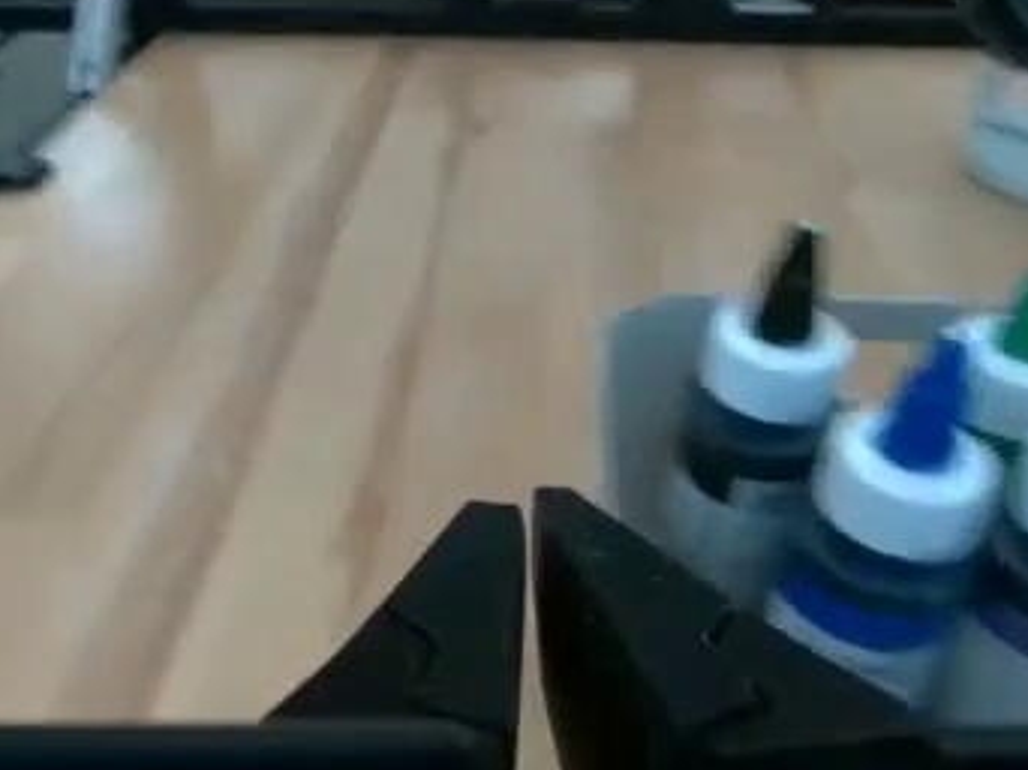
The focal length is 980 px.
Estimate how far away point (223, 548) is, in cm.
29.2
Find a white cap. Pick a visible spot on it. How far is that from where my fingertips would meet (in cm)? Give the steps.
Where the fingertips would meet: at (526, 525), depth ≈ 10.9 cm
White cap: at (912, 515), depth ≈ 16.9 cm
Ahead = object depth - fingertip depth = 16.9 - 10.9 = 6.0 cm
Right of the fingertips ≈ 7.3 cm
Down from the fingertips ≈ 0.9 cm
Total distance = √(ahead² + right² + down²) = √(6.0² + 7.3² + 0.9²) = 9.5 cm
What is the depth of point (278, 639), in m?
0.265
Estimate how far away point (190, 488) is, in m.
0.313
